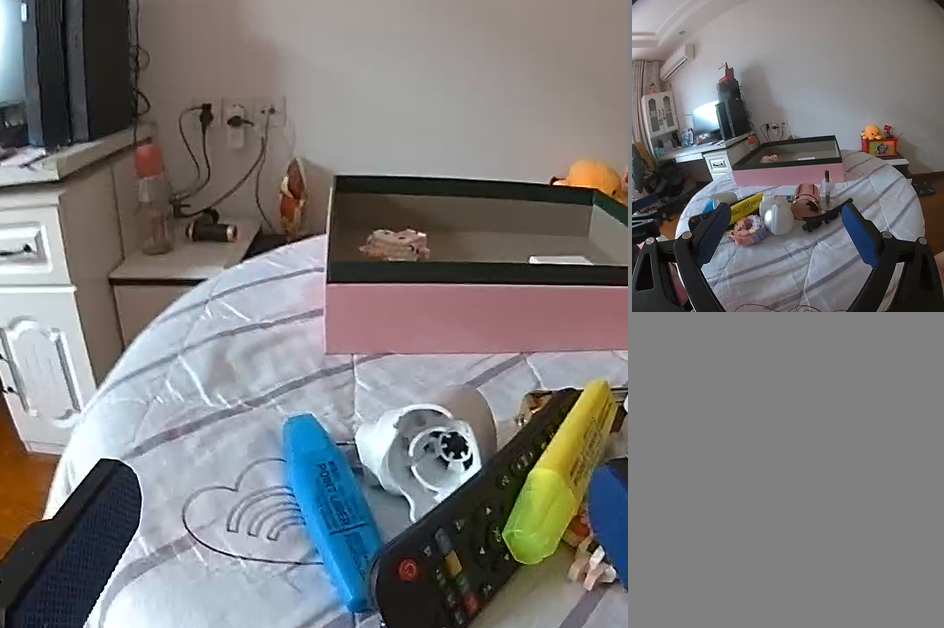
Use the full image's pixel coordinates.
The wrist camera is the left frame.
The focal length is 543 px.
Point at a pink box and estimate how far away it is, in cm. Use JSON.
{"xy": [521, 317], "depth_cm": 32.3}
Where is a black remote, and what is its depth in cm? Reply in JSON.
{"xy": [475, 536], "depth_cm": 16.9}
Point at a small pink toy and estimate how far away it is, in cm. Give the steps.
Position in the image: (394, 243)
Opposite edges: (363, 244), (427, 244)
Size in the image = 427 - 363 = 64 px
Real size ≈ 5.2 cm
Distance = focal length * real size / size in the image = 543 * 5.2 / 64 = 44.1 cm
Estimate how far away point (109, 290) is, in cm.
114.6
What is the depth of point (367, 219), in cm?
52.4
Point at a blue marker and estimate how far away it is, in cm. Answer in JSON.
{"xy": [330, 510], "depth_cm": 19.6}
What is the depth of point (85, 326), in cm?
103.7
